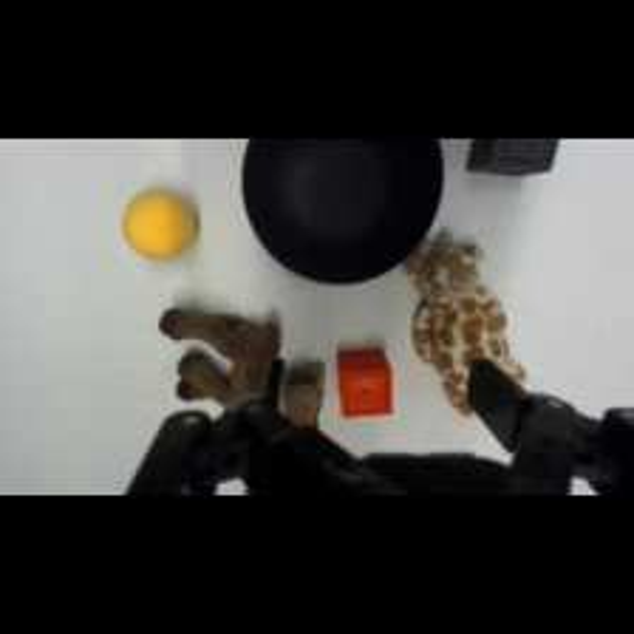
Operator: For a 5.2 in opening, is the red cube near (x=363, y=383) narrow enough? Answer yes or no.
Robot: Yes.
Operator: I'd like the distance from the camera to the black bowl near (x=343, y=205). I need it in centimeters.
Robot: 36.4 cm.
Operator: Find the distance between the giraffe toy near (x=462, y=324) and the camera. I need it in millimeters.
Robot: 352 mm.
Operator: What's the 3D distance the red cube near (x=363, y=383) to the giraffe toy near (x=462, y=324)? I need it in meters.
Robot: 0.121 m.
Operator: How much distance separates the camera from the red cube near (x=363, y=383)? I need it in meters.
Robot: 0.375 m.
